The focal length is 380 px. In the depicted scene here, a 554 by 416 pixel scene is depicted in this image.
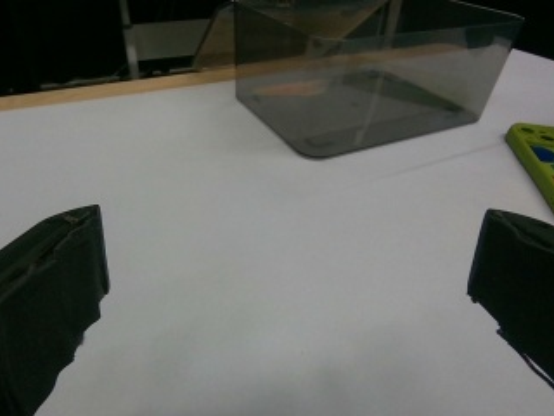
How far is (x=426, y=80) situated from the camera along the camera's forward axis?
33.0 centimetres

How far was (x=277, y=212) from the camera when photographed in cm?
26.9

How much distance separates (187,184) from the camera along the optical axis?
11.31 inches

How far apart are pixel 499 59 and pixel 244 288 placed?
0.33 metres

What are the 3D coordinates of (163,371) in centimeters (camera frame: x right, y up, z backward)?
(-5.3, -7.6, -17.1)

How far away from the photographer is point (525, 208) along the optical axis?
0.29m

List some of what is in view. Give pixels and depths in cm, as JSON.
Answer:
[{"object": "box", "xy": [369, 78], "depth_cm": 29.8}]

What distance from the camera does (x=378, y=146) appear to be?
13.87 inches

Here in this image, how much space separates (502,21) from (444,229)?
24.0cm

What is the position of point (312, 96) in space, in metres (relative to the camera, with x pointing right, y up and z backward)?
(0.027, 0.086, -0.293)

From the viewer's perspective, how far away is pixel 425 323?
0.672 ft

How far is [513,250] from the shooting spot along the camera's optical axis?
7.9cm

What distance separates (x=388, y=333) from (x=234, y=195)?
0.14 metres

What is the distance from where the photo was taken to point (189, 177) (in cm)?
29.4

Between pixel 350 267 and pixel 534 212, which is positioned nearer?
pixel 350 267

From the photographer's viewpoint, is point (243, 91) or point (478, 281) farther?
point (243, 91)

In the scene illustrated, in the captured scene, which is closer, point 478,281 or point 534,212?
point 478,281

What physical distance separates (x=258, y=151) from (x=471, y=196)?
17.4cm
